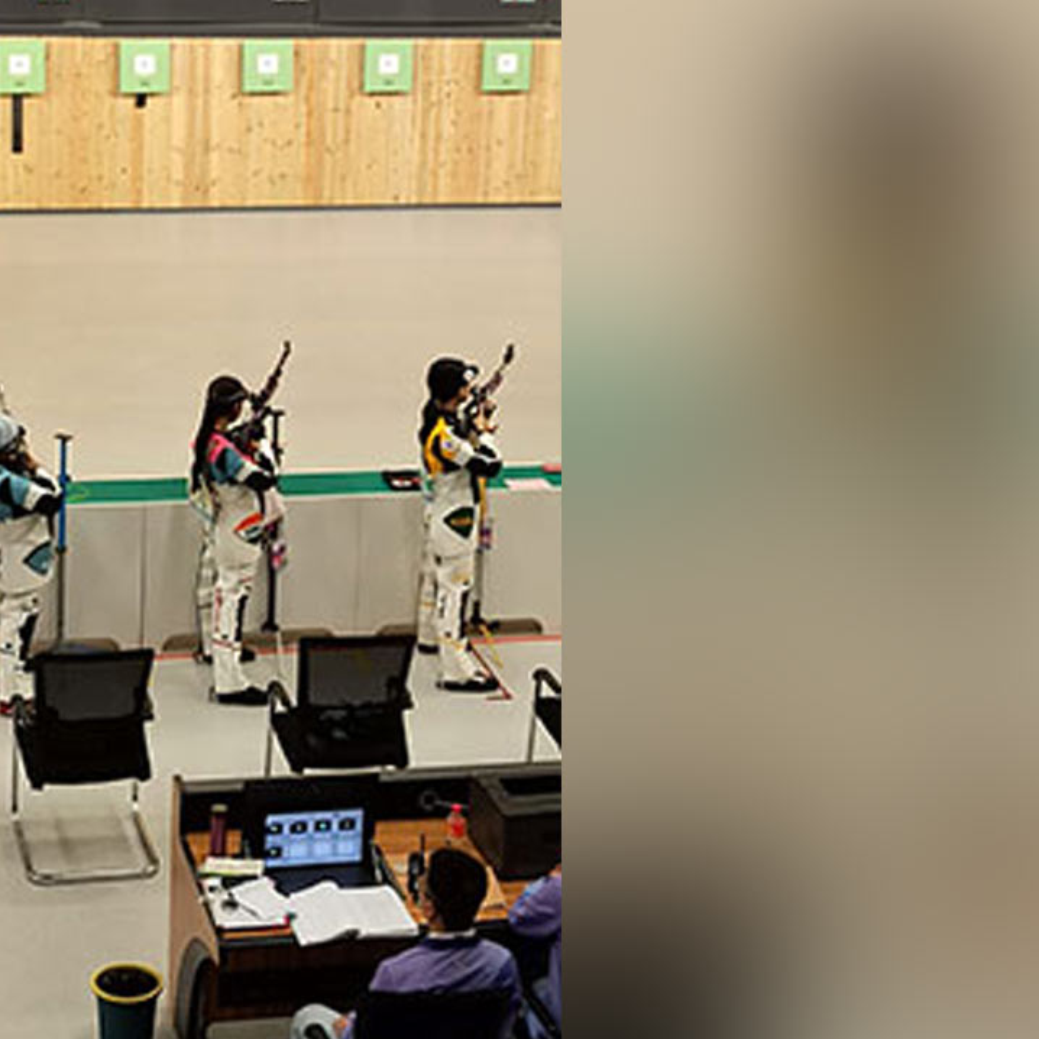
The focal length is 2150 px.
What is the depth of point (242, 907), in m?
6.87
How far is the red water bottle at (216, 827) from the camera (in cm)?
726.6
